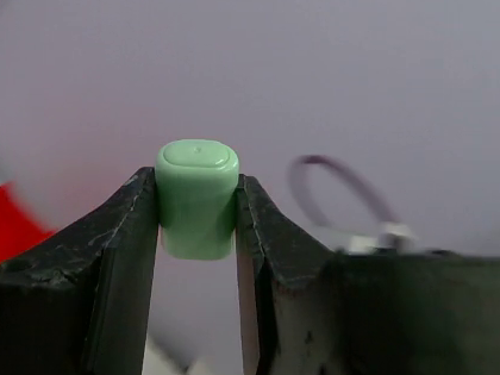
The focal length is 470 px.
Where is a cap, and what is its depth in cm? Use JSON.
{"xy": [197, 199], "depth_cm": 12.6}
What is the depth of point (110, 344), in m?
0.08
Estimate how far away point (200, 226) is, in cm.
13.1
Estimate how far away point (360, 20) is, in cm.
70.0
